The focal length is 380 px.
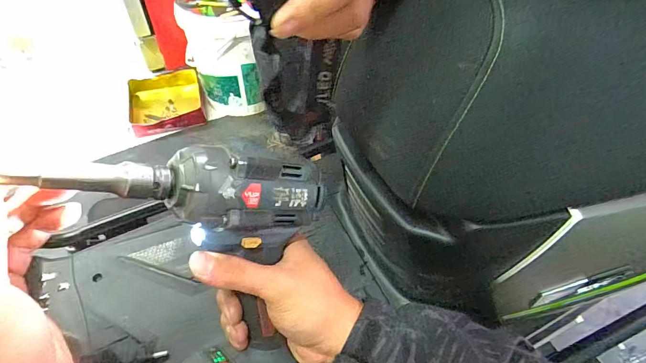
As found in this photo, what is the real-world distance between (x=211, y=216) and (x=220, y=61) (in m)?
1.042

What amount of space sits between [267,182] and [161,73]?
129.8 cm

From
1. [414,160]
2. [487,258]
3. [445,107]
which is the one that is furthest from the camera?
[487,258]

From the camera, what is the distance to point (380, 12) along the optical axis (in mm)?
329

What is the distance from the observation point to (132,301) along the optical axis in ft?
1.695

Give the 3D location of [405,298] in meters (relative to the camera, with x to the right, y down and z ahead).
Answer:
(0.110, 0.157, 0.508)

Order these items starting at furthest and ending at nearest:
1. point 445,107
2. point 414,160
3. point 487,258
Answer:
point 487,258 > point 414,160 > point 445,107

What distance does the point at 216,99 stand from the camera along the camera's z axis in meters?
1.262

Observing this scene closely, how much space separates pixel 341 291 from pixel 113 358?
0.342m

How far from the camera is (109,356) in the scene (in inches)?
18.33

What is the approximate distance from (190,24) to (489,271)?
1.099m

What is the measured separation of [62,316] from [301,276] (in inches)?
16.03

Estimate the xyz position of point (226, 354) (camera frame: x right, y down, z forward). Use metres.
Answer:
(-0.079, 0.141, 0.308)

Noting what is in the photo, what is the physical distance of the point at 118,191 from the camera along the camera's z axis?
0.738ft

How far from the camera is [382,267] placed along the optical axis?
533mm

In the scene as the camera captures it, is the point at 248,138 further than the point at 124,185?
Yes

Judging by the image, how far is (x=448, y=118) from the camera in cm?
29.0

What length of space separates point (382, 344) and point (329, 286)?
0.188ft

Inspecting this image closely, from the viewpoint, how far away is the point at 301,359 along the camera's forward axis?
1.006 ft

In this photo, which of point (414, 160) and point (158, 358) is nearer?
point (414, 160)

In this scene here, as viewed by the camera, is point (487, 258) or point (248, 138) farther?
point (248, 138)

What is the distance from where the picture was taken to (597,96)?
305 mm

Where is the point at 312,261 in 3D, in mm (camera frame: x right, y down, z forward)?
(-8, 64, 304)
